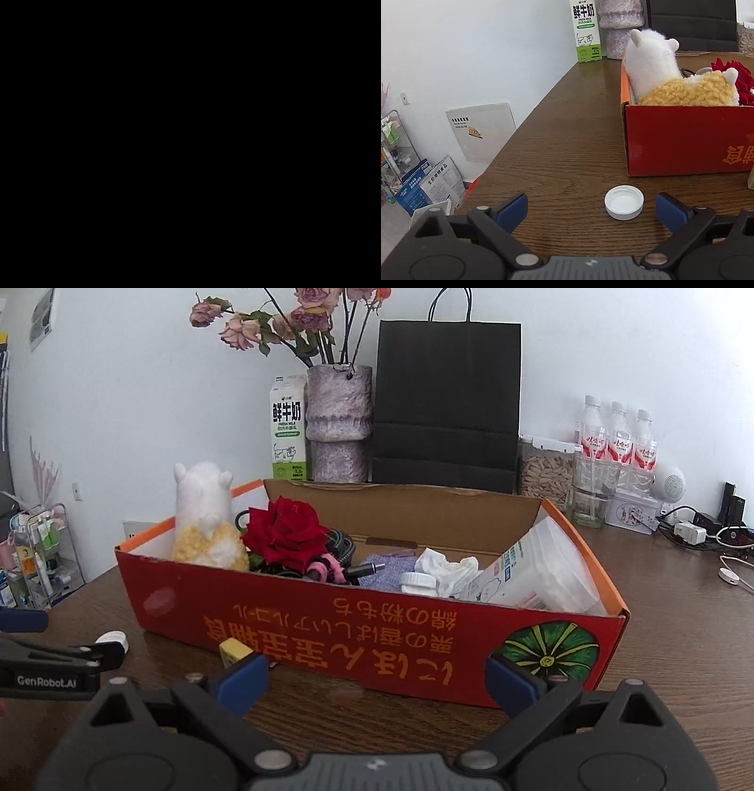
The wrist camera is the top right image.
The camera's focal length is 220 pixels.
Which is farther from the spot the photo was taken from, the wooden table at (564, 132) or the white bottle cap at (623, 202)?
the wooden table
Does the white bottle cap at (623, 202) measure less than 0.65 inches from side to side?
no
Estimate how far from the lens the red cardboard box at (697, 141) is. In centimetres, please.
16.0 centimetres
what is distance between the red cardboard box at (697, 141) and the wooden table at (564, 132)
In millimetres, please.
172 millimetres
